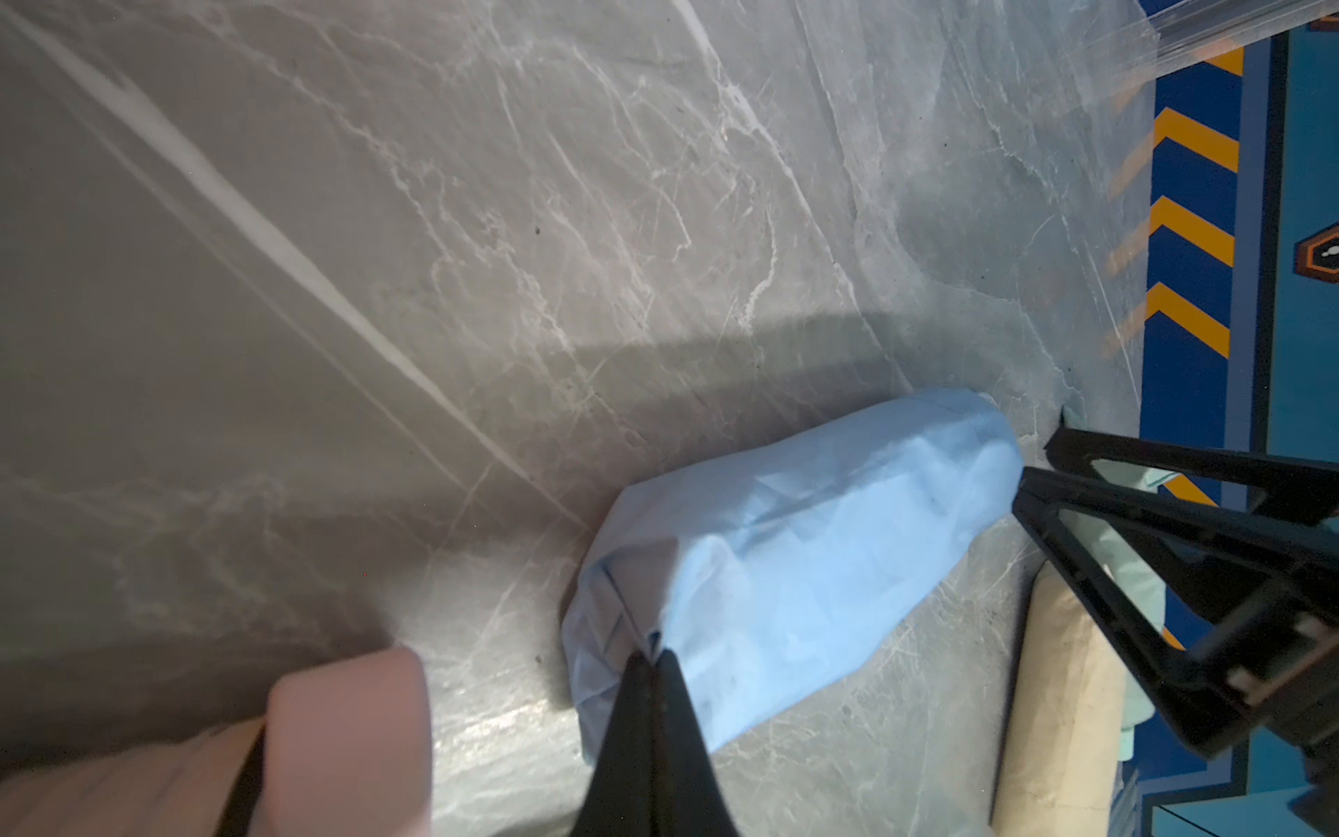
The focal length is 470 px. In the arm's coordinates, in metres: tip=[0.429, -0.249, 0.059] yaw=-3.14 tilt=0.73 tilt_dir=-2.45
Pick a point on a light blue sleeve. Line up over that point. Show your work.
Light blue sleeve: pixel (760, 562)
Going straight down, the gripper lands at: (598, 627)
Gap right in the picture ≈ 0.028 m
Gap up in the picture ≈ 0.017 m
Picture right, in the arm's axes = (cos(yaw), sin(yaw)) = (cos(-3.14), sin(-3.14)) = (-1.000, -0.002)
Picture up, in the arm's axes = (-sin(yaw), cos(yaw)) = (0.002, -1.000)
Move = gap right × picture right + gap up × picture up = 0.028 × (-1.000, -0.002) + 0.017 × (0.002, -1.000) = (-0.028, -0.017) m
Goal = tip + move = (0.429, -0.249) + (-0.028, -0.017) = (0.401, -0.266) m
Length of the move = √((-0.028)² + (-0.017)²) = 0.033 m
Lined up before the move (within 0.02 m)? 0.033 ≥ 0.02, so no
